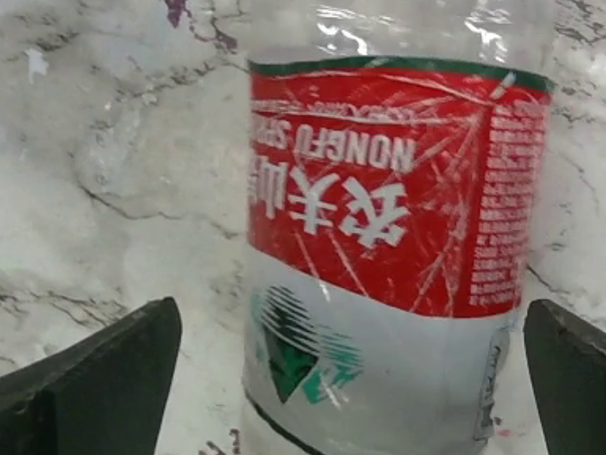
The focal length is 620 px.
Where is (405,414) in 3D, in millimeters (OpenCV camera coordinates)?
(22, 40, 130)

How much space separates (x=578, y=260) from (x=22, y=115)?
168mm

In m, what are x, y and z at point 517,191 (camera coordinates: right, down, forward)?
(0.045, -0.008, 0.125)

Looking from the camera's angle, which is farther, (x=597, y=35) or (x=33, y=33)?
(x=33, y=33)

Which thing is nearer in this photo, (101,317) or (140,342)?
(140,342)

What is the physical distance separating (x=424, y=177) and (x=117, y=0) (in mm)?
110

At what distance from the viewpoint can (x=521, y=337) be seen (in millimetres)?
176

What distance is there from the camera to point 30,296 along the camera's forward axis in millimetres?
209

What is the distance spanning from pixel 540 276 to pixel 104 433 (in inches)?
4.70

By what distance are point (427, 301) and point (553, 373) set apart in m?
0.031

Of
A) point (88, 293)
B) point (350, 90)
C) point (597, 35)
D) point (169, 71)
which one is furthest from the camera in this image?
point (88, 293)

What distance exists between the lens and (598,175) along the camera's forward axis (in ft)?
0.525

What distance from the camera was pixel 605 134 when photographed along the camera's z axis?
0.157m

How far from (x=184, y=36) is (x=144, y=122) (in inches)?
1.08

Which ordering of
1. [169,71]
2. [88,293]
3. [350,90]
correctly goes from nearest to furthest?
[350,90] < [169,71] < [88,293]

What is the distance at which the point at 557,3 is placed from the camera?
0.501ft

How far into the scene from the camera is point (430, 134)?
0.118m

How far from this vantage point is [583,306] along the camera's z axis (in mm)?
169

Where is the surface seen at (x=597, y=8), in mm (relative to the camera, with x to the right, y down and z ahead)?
(75, -56, 151)

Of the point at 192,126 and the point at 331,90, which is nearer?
the point at 331,90

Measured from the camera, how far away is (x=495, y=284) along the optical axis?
0.412 feet

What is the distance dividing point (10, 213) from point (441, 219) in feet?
0.473

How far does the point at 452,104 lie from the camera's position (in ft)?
0.383
